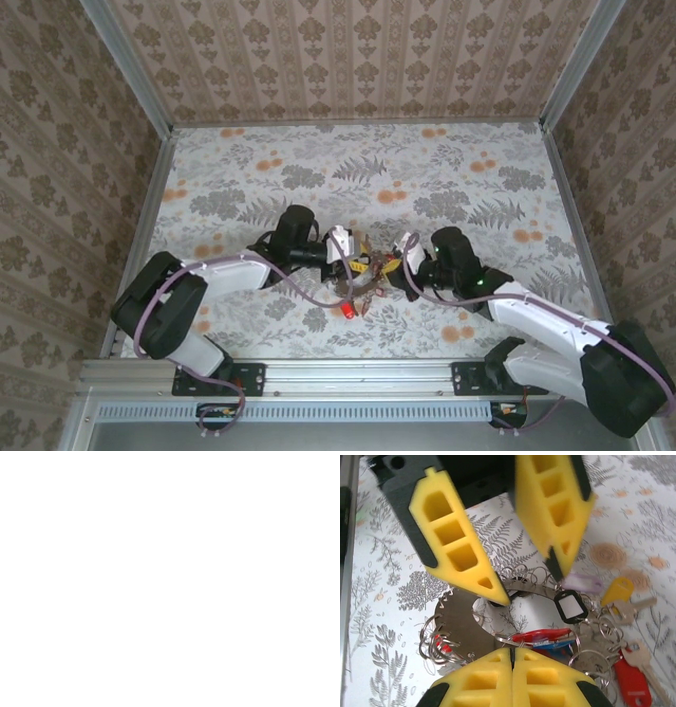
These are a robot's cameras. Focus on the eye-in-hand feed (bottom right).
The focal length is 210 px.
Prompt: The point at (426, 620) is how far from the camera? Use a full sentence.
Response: The point at (426, 620) sits 0.223 m from the camera.

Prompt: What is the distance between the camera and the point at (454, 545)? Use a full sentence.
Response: The camera sees the point at (454, 545) at a depth of 0.085 m.

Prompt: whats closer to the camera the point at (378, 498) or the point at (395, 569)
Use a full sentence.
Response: The nearer to the camera, of the point at (378, 498) and the point at (395, 569), is the point at (395, 569).

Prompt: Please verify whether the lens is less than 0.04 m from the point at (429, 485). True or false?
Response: false

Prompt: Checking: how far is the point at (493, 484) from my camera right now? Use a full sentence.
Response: The range from the camera to the point at (493, 484) is 0.133 m.

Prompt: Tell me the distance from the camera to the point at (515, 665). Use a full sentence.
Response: The camera depth at the point at (515, 665) is 0.074 m.

